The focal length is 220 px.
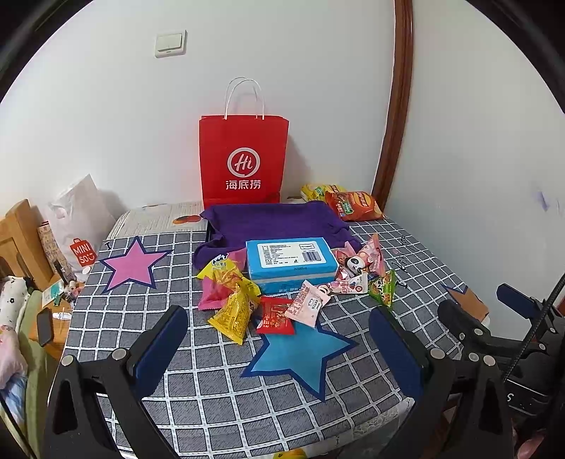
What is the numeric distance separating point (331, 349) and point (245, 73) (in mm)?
696

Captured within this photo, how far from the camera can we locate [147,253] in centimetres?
42.9

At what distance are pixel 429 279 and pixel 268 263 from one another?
15.20 inches

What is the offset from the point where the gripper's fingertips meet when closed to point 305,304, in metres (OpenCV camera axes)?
(0.042, 0.058, 0.199)

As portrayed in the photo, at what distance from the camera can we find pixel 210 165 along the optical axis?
0.510m

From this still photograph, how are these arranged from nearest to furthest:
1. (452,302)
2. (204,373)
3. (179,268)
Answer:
(452,302) → (204,373) → (179,268)

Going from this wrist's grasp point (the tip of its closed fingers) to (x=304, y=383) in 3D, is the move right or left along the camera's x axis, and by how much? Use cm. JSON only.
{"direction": "right", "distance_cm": 3.4}

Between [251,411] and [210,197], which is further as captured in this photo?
[210,197]

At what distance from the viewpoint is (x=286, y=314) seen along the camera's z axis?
317 millimetres

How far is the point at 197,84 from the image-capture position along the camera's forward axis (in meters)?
0.452

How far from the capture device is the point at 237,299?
0.971ft

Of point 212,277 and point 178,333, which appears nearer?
point 178,333

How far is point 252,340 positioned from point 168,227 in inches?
15.74

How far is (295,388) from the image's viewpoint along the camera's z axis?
23.4 centimetres

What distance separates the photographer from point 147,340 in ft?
0.231

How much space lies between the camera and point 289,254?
0.381 m

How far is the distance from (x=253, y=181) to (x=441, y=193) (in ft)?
2.060

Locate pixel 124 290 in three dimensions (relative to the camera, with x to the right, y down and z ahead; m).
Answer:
(-0.295, 0.087, 0.330)

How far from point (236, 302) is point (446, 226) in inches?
27.83

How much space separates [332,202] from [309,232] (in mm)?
147

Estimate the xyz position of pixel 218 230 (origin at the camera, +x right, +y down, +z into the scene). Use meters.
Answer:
(-0.146, -0.035, 0.512)

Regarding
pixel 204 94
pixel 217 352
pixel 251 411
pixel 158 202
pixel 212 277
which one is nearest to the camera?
pixel 251 411

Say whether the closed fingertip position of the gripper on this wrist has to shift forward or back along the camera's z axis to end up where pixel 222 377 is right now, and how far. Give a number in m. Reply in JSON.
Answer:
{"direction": "forward", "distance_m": 0.105}

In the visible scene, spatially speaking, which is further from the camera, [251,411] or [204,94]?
[204,94]

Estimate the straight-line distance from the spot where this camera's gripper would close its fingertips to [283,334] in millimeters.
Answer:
193

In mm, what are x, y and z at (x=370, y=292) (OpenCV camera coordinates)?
(175, 90, 378)

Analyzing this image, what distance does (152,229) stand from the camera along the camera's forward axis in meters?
0.514
